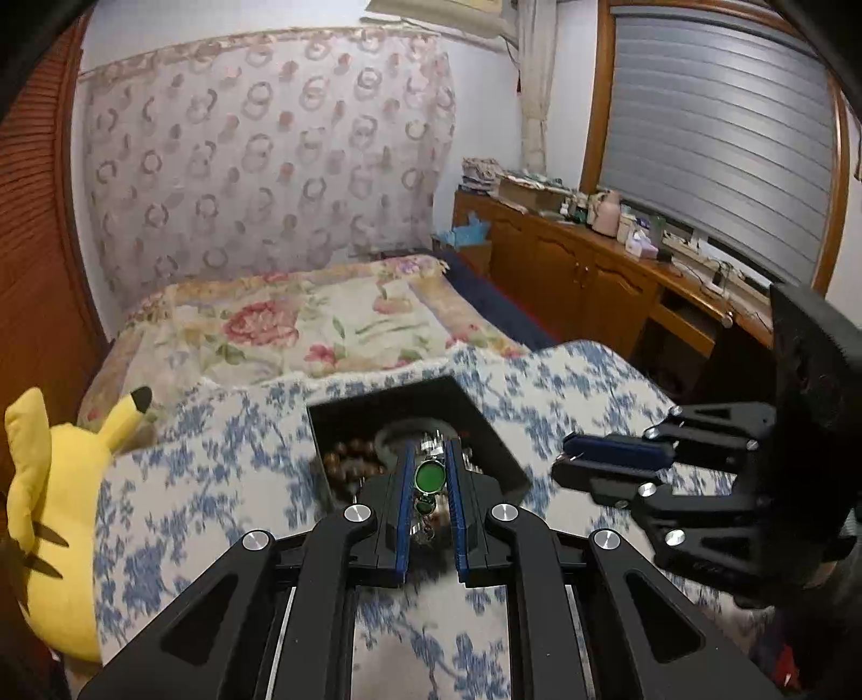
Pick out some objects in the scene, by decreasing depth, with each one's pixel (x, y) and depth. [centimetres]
1. blue plastic bag: [475, 232]; 184.5 cm
2. wooden cabinet: [511, 268]; 181.1 cm
3. wooden cabinet: [554, 298]; 158.4 cm
4. pink thermos: [606, 222]; 140.9 cm
5. wooden cabinet: [618, 299]; 125.4 cm
6. tissue box: [638, 245]; 120.1 cm
7. floral bedspread: [393, 313]; 106.3 cm
8. black box: [442, 398]; 29.7 cm
9. floral bedspread: [228, 463]; 25.2 cm

